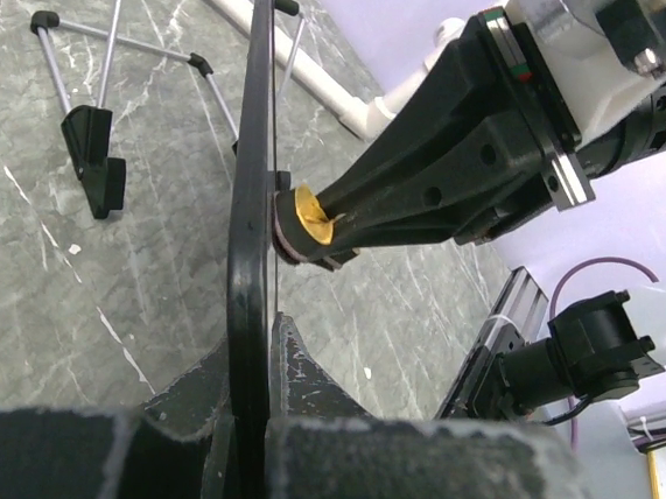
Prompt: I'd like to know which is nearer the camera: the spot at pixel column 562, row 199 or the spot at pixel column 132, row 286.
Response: The spot at pixel column 562, row 199

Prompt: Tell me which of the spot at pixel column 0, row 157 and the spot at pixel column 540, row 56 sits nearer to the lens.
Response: The spot at pixel column 540, row 56

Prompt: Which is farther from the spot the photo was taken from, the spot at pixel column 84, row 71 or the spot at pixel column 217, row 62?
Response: The spot at pixel column 217, row 62

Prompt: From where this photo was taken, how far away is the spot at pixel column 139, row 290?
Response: Approx. 0.298 metres

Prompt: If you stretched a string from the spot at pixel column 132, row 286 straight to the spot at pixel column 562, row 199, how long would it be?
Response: Approx. 0.235 metres

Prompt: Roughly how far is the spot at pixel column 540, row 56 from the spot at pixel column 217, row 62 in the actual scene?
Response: Approx. 0.378 metres

